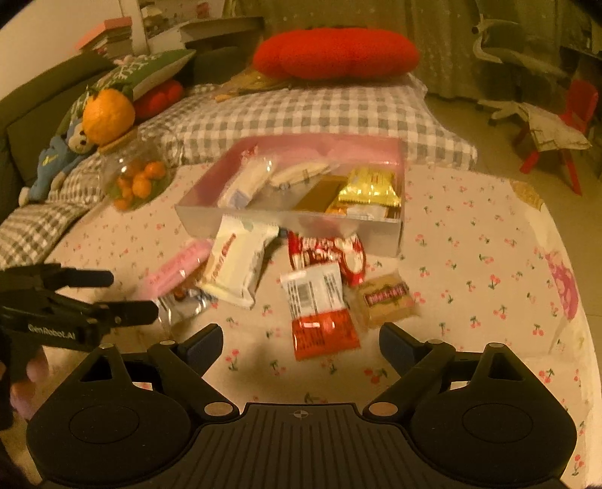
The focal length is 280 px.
Calculate the distance from the point at (206, 148) to the point at (275, 394). In cm, please. -> 44.3 cm.
So how far away from us is the point at (215, 25) in this picture? In cm, please. -> 115.9 cm.
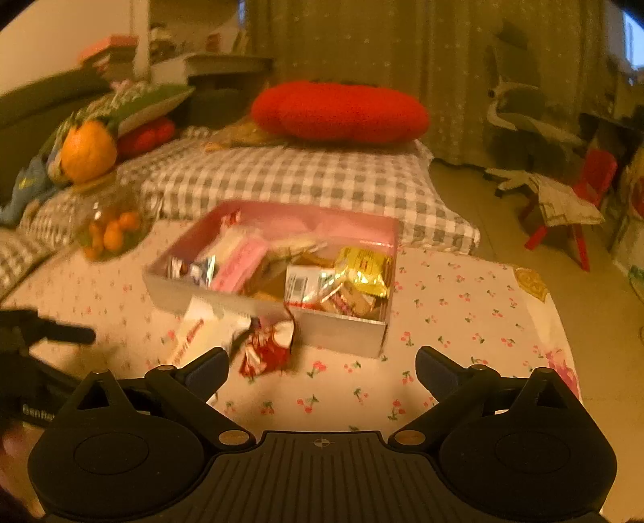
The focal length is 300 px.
Calculate the distance from the point at (539, 301) to the point at (187, 313). In cm, please. -> 41.7 cm.
So how far away from us is the point at (528, 96) in this picture? In cm, please. -> 124.0 cm.
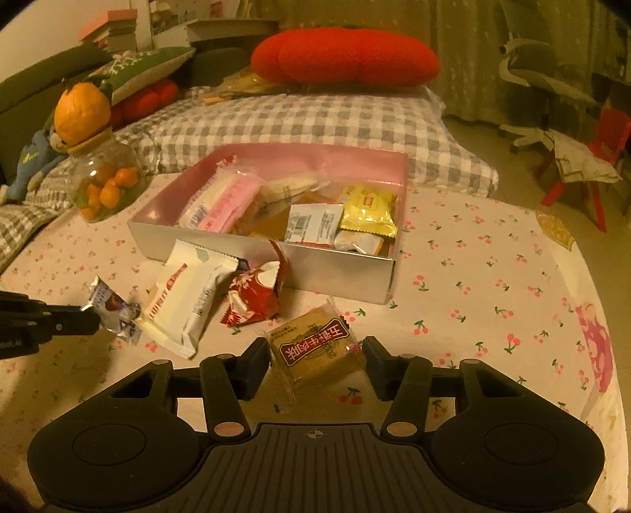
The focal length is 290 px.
Calculate the distance from the point at (491, 63) to the point at (448, 253). In cm, please. -> 190.4 cm.
So how far away from us is the point at (109, 74) in this picture? In cm, please. -> 46.8 cm.
